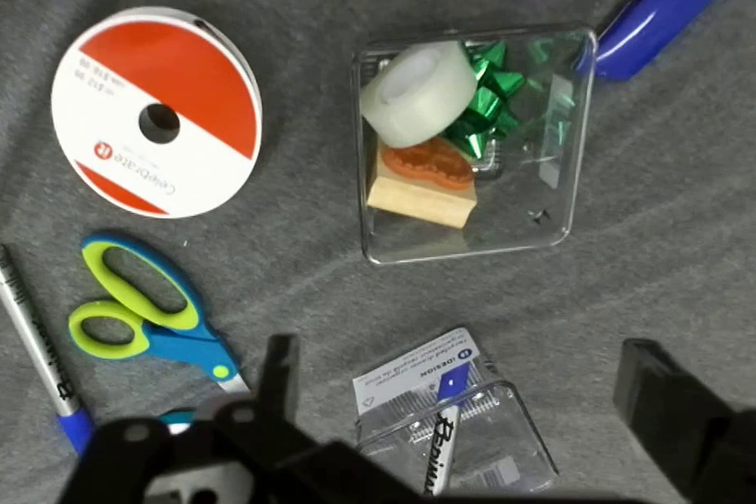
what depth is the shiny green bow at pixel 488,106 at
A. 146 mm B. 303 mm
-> B. 303 mm
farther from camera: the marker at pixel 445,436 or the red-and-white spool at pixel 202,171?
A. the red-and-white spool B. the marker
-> B. the marker
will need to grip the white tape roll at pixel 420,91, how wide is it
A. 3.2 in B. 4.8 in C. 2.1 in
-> C. 2.1 in
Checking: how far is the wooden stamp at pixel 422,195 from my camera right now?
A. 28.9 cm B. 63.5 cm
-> A. 28.9 cm
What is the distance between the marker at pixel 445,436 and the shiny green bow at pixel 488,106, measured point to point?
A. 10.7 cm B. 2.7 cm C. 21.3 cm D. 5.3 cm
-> C. 21.3 cm
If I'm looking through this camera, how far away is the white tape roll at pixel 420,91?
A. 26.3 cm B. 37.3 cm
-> A. 26.3 cm
